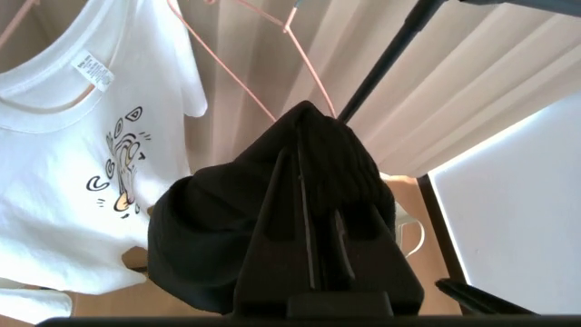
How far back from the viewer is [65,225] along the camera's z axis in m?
0.447

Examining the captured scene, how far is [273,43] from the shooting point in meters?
0.667

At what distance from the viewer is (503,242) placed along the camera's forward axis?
1277 millimetres

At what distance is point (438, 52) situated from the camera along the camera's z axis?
2.533ft

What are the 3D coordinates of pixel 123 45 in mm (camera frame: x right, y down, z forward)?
(-221, -156, 392)

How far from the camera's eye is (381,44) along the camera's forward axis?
0.727m

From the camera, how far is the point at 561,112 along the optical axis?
42.30 inches

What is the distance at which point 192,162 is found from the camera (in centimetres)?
114.4

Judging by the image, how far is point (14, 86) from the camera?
0.261 m

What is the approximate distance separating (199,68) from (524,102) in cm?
113.7

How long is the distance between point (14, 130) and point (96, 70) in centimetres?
11.0

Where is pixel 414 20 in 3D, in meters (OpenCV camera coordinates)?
(0.138, -0.158, 0.328)

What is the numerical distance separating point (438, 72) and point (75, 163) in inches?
34.53

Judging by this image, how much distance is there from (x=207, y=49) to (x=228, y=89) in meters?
0.159

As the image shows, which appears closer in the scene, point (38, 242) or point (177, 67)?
point (38, 242)

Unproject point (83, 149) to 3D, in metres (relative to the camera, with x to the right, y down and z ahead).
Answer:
(-0.271, -0.018, 0.386)

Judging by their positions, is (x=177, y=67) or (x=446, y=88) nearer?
(x=177, y=67)

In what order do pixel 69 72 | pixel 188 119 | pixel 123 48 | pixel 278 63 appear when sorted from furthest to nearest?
pixel 188 119, pixel 278 63, pixel 123 48, pixel 69 72

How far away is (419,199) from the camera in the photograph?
1746 millimetres

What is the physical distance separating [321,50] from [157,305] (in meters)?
1.100

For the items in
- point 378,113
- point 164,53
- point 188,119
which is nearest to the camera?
point 164,53

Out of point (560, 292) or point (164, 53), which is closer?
point (164, 53)

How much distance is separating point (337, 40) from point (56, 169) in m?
0.639
